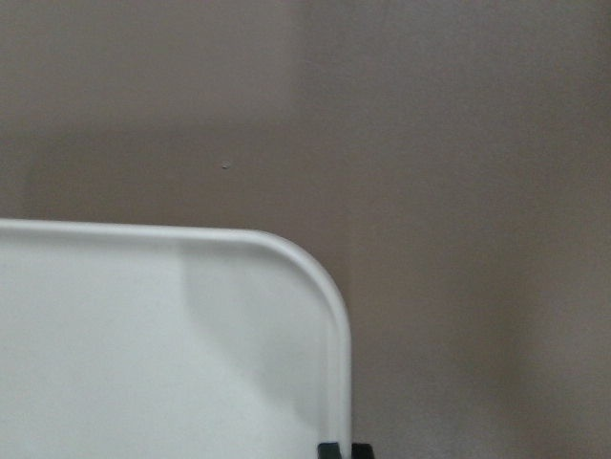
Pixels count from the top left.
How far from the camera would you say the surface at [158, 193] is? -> roughly 251 millimeters
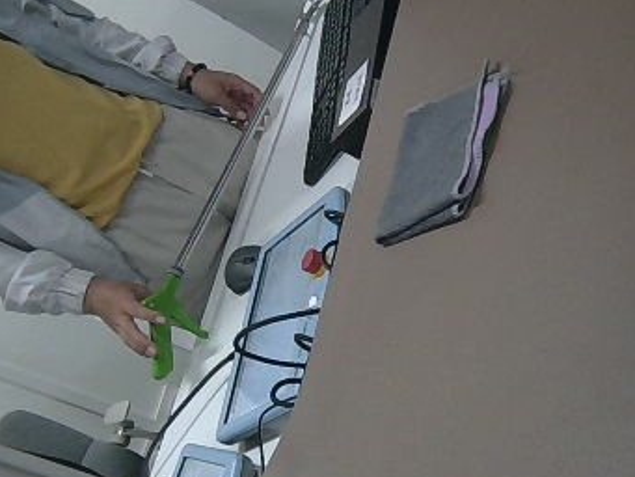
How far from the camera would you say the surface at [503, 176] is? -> roughly 600 millimeters
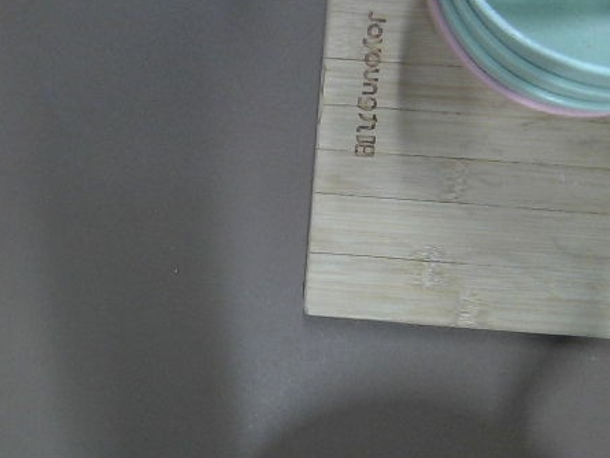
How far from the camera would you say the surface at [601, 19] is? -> roughly 263 millimeters
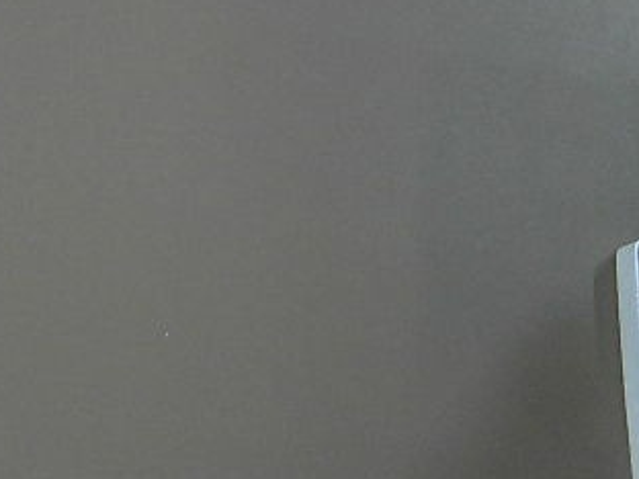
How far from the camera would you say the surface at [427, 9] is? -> roughly 415 millimeters
